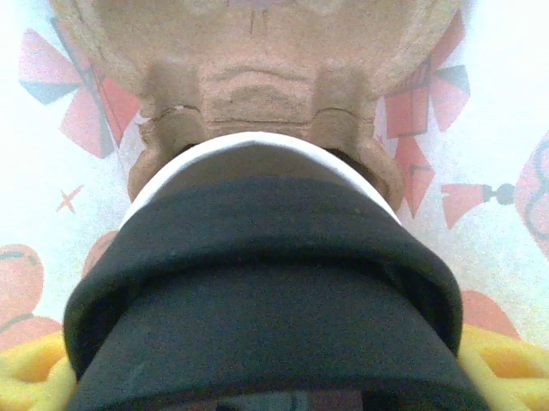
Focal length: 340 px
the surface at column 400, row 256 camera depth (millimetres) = 64
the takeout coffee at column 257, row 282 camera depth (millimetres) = 61
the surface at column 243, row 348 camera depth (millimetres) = 51
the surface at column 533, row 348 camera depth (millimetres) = 68
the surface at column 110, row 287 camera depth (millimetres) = 62
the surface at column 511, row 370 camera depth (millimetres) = 67
